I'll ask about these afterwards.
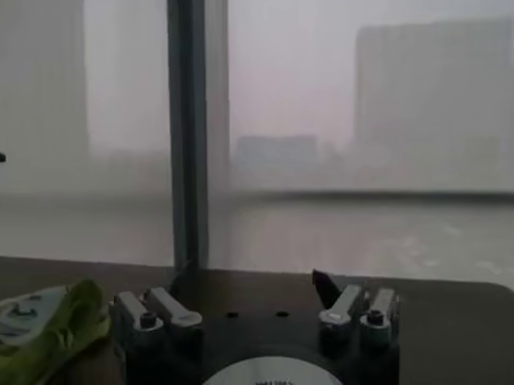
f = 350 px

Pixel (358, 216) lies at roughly 24 inches from the camera.
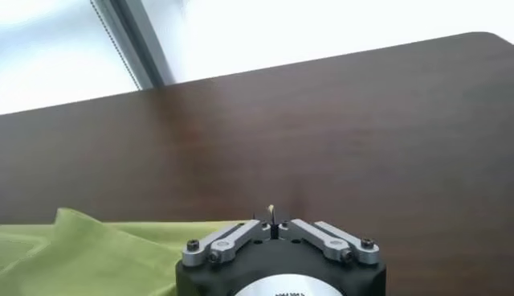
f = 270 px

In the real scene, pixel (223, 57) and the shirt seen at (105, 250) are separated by 21 inches, point to point.
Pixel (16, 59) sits 27 inches from the camera.
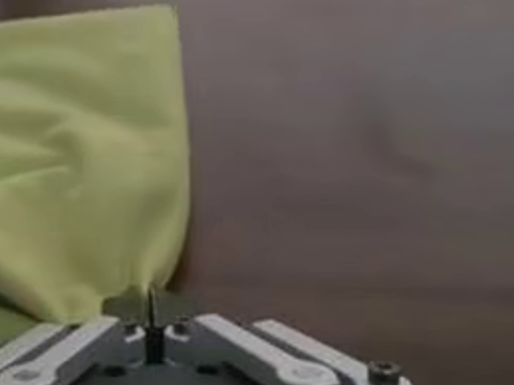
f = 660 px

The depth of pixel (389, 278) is 10 inches.
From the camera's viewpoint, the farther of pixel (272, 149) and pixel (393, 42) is pixel (393, 42).
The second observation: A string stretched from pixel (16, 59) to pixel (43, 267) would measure 28 inches.
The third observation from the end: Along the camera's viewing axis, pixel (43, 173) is 26 inches out.
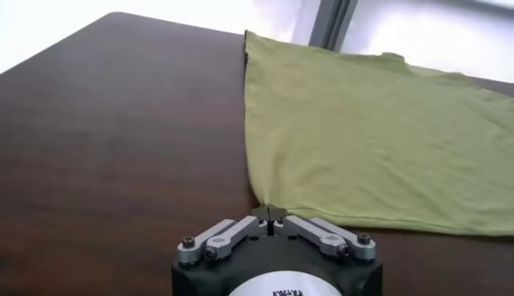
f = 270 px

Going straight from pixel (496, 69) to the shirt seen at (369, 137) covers 30 inches.
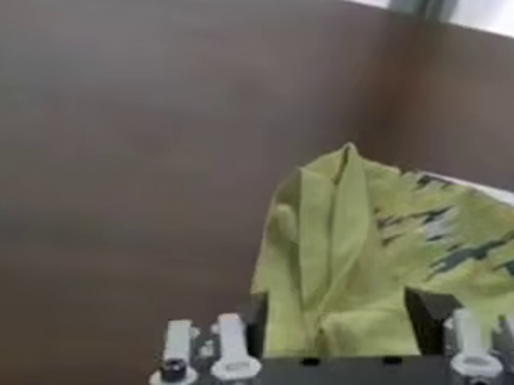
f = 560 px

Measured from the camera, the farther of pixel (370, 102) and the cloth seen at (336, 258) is pixel (370, 102).
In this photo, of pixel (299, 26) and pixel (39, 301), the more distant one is pixel (299, 26).
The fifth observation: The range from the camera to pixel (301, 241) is 12 inches.
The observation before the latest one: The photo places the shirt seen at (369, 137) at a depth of 15 inches.
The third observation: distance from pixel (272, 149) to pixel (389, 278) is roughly 3 inches
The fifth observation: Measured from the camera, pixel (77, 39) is 18 inches away.
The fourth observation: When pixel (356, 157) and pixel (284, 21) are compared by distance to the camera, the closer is pixel (356, 157).
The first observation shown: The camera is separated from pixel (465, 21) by 22 inches.
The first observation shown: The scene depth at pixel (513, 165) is 23 inches.
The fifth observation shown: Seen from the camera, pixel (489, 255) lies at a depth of 13 inches.
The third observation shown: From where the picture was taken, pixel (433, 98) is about 13 inches away.
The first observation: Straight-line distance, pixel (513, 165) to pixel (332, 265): 13 inches.
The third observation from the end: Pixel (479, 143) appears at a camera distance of 12 inches.
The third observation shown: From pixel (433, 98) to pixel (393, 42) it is 2 inches.
